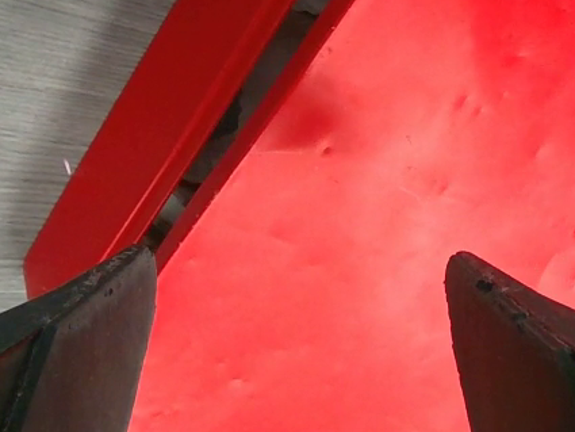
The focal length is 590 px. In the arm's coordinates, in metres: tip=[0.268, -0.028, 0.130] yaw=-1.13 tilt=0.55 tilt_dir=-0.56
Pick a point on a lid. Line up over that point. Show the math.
Lid: at (491, 127)
Spot straight below the gripper: (259, 205)
Error right in the picture ~ 0.074 m
Error up in the picture ~ 0.013 m
Picture right, in the arm's axes = (cos(yaw), sin(yaw)) = (cos(-1.13), sin(-1.13)) = (0.427, -0.904)
Picture up, in the arm's axes = (-sin(yaw), cos(yaw)) = (0.904, 0.427)
Move = error right * picture right + error up * picture up = 0.074 * (0.427, -0.904) + 0.013 * (0.904, 0.427) = (0.043, -0.061) m
Goal = tip + move = (0.268, -0.028) + (0.043, -0.061) = (0.311, -0.089) m
Length of the move = sqrt(0.043**2 + (-0.061)**2) = 0.075 m
Lined up before moving (within 0.02 m)? 0.075 >= 0.02, so no
